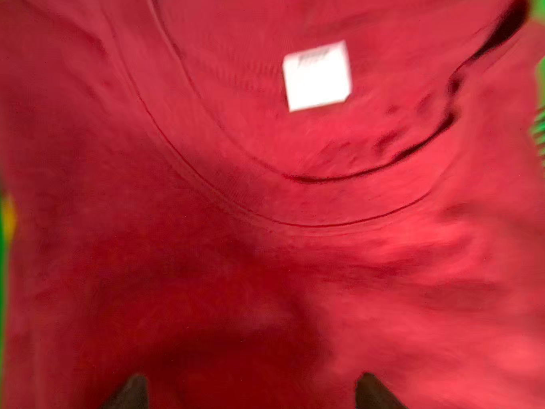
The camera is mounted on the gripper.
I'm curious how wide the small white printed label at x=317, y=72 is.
2.8 cm

